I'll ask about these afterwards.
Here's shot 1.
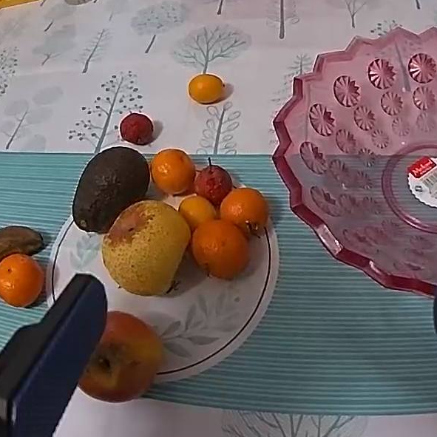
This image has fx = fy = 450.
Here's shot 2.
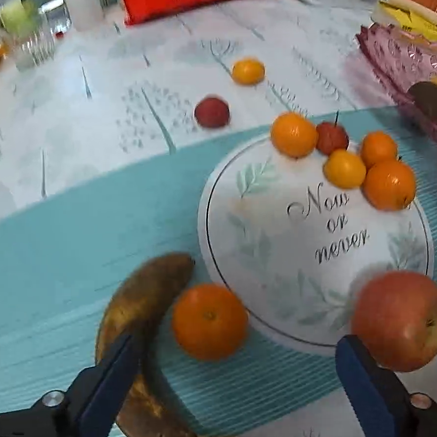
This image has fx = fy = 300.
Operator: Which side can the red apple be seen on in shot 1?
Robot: Left
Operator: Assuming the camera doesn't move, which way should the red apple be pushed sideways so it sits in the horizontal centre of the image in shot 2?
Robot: Left
